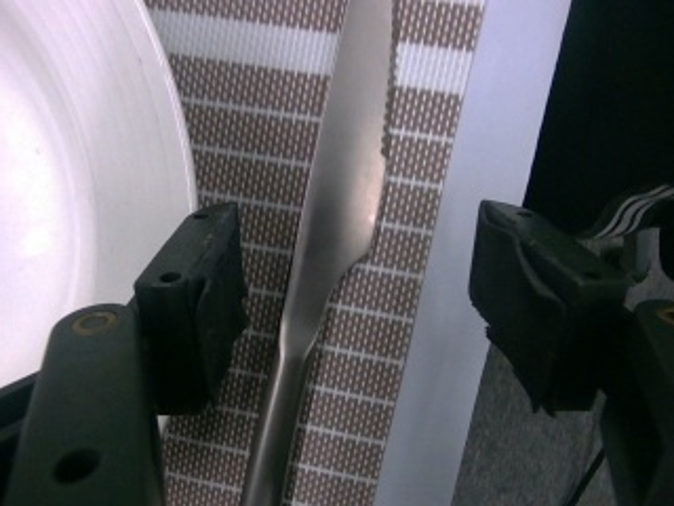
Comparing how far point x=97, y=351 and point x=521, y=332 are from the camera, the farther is point x=521, y=332.
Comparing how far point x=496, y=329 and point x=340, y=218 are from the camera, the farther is point x=340, y=218.
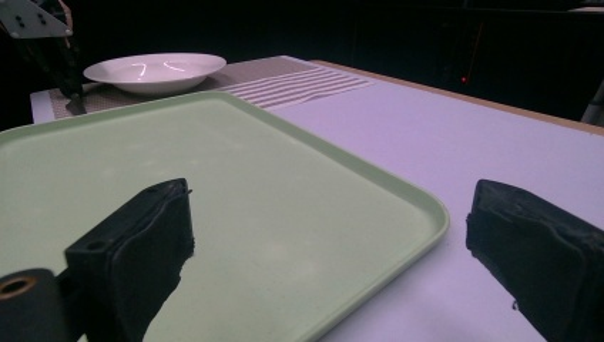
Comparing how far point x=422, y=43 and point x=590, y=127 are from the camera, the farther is point x=422, y=43.
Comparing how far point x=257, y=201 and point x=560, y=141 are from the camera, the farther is point x=560, y=141.
